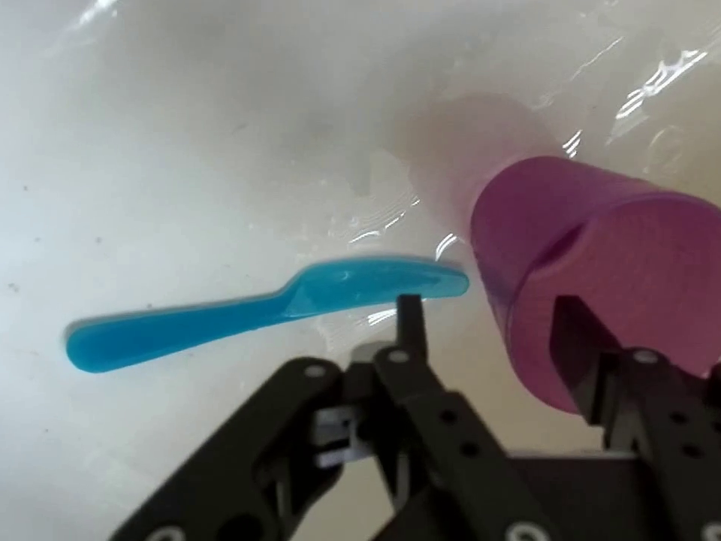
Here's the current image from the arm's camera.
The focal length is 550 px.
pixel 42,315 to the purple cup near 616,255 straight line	0.237 m.
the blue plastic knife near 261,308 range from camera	0.241 m.
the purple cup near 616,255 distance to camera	0.219 m.
